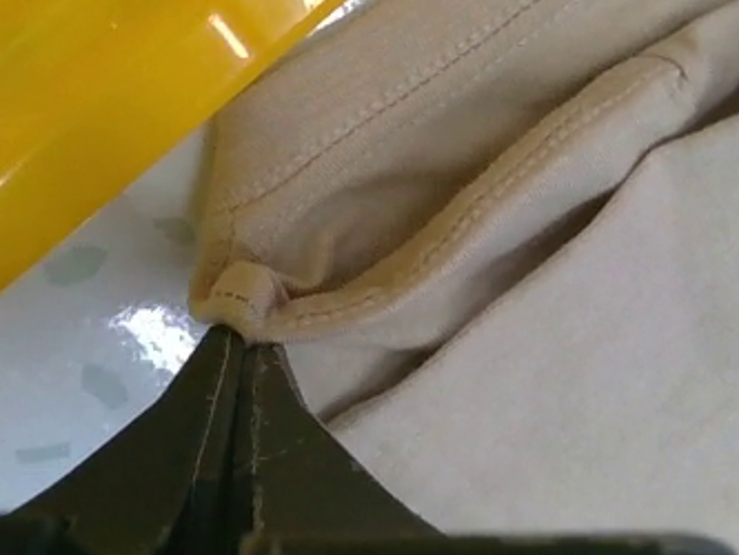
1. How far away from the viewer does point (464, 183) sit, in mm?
Around 173 millimetres
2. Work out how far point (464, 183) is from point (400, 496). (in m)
Around 0.071 metres
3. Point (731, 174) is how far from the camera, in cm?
Around 18.0 centimetres
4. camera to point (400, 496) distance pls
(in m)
Around 0.195 metres
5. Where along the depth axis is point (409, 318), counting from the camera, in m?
Around 0.176 metres
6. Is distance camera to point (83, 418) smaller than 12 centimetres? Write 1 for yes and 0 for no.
0
